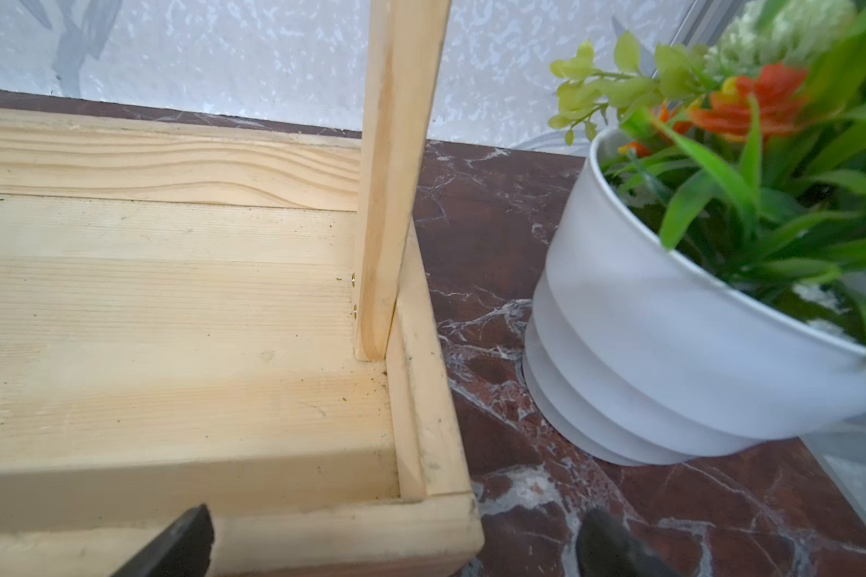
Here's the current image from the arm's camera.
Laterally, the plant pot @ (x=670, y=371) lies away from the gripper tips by 92 millimeters right.
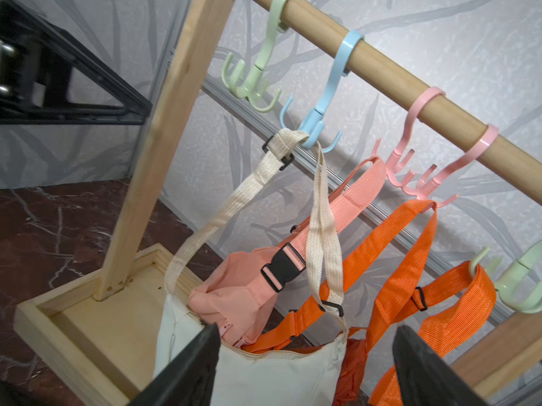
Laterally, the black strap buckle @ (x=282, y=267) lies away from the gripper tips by 35 millimeters left.
